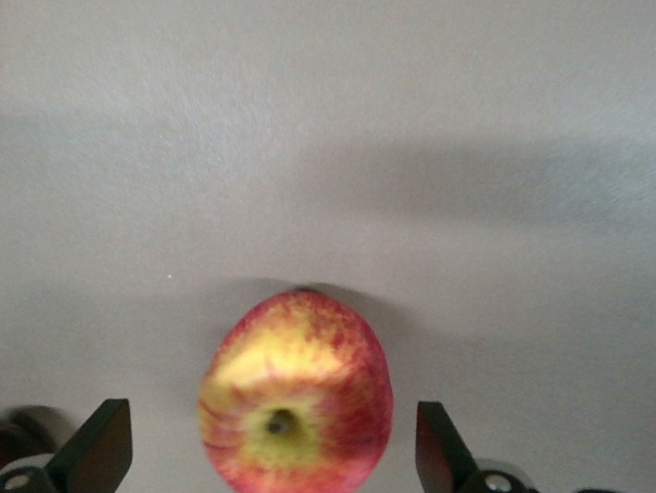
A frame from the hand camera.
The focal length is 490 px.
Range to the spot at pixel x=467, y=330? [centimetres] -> 21.2
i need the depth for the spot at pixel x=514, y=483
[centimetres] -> 10.6
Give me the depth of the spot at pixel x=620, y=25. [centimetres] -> 18.8
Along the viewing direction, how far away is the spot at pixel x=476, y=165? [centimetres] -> 20.0
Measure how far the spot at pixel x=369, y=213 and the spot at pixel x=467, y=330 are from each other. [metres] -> 0.066
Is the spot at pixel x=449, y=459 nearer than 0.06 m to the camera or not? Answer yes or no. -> No.
